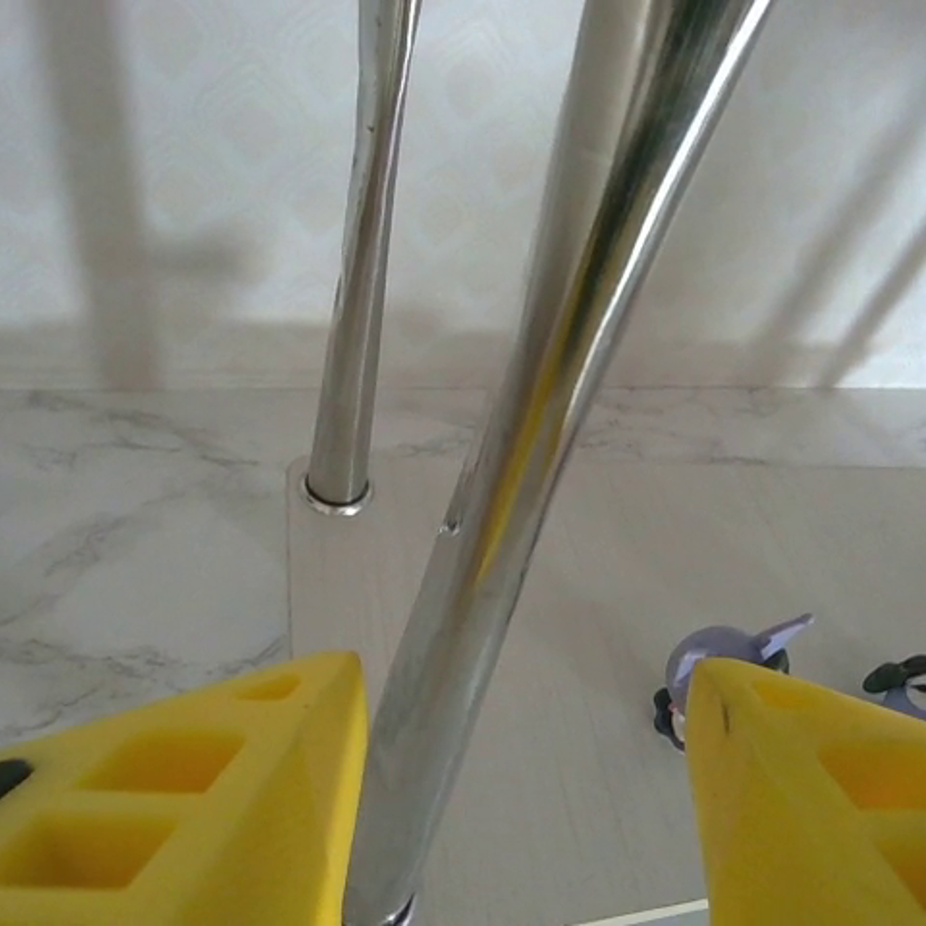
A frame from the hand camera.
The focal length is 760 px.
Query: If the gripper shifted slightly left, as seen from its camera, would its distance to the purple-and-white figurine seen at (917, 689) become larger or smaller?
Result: Larger
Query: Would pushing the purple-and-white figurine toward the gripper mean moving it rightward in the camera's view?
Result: No
